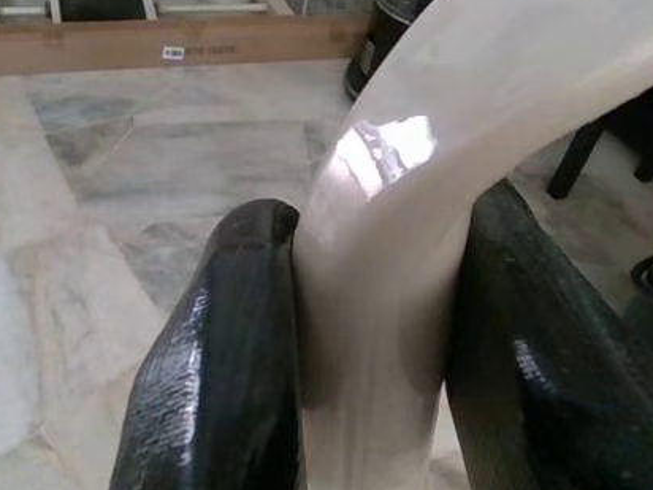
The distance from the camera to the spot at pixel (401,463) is 0.10m.
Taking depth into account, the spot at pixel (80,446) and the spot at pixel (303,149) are 0.77m apart.
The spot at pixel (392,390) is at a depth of 0.08m.
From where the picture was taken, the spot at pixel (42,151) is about 1.22m away.
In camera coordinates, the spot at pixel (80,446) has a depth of 0.82m.
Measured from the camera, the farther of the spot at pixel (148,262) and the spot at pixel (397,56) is the spot at pixel (148,262).
